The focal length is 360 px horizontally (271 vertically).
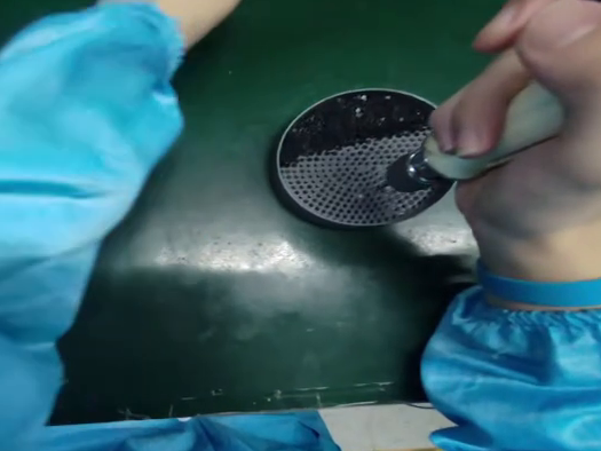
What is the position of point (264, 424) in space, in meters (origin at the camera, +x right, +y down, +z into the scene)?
(-0.027, 0.275, 0.350)

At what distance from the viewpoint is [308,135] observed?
0.281 m

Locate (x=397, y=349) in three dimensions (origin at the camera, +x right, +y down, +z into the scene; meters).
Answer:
(0.066, 0.115, 0.278)

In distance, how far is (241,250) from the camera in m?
0.262

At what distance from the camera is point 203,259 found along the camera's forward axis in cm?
25.3

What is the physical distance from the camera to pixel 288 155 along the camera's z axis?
275mm

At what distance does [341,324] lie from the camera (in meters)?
0.270

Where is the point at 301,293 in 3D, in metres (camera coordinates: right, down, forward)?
(0.002, 0.063, 0.267)

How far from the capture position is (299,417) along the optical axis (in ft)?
1.341

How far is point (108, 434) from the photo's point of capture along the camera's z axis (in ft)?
0.837

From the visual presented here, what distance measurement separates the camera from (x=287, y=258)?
270mm

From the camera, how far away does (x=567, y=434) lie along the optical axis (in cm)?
22.4

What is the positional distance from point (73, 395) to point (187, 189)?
21.9cm
